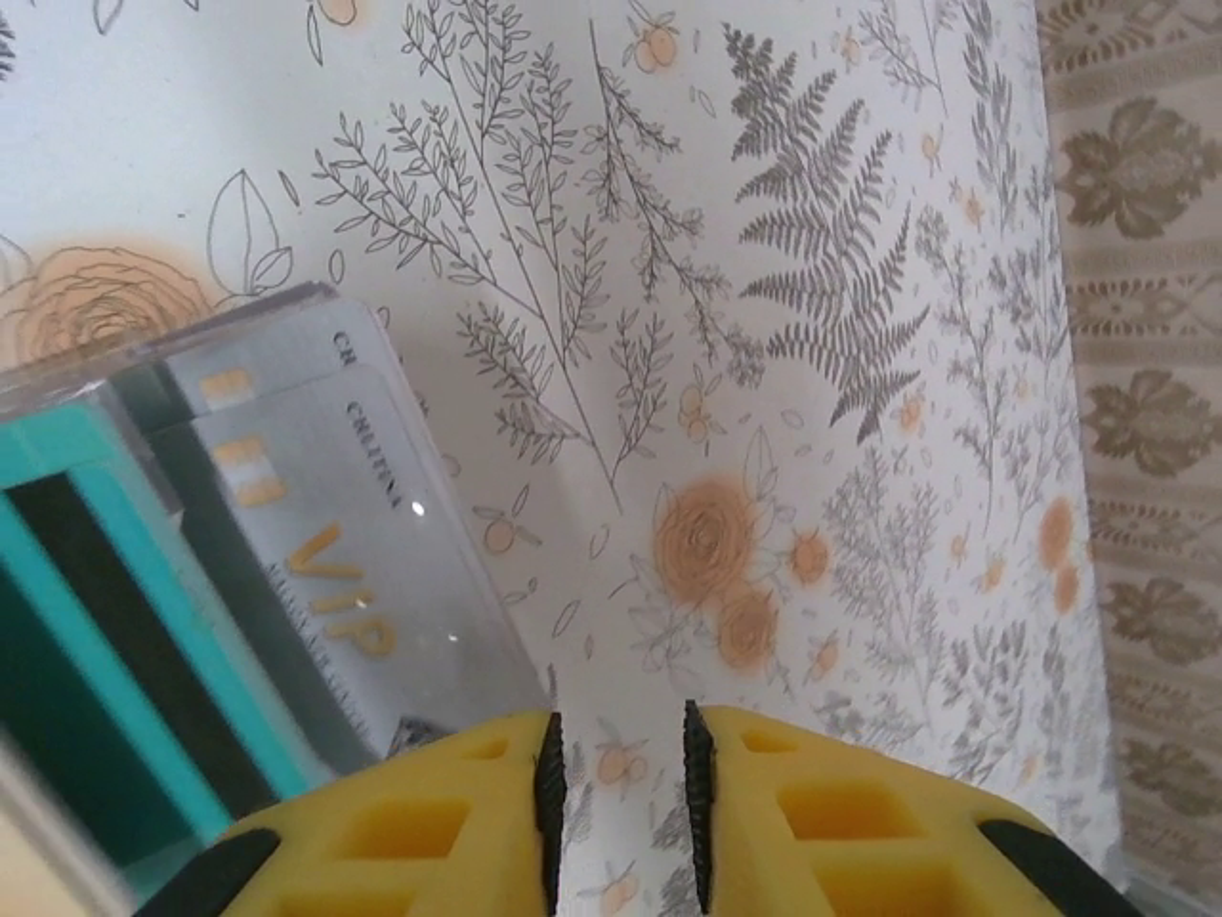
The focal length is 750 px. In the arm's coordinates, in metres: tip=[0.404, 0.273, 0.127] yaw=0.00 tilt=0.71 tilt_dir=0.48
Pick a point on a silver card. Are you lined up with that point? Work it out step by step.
Silver card: pixel (327, 554)
Going straight down, the gripper lands at: (464, 641)
Gap right in the picture ≈ -0.019 m
Gap up in the picture ≈ 0.017 m
Picture right, in the arm's axes = (cos(yaw), sin(yaw)) = (cos(0.00), sin(0.00)) = (1.000, 0.000)
Picture up, in the arm's axes = (-sin(yaw), cos(yaw)) = (0.000, 1.000)
Move = gap right × picture right + gap up × picture up = -0.019 × (1.000, 0.000) + 0.017 × (0.000, 1.000) = (-0.019, 0.017) m
Goal = tip + move = (0.404, 0.273) + (-0.019, 0.017) = (0.385, 0.290) m
Distance to move = √((-0.019)² + 0.017²) = 0.025 m
Lined up (within 0.02 m)? 0.025 ≥ 0.02, so no
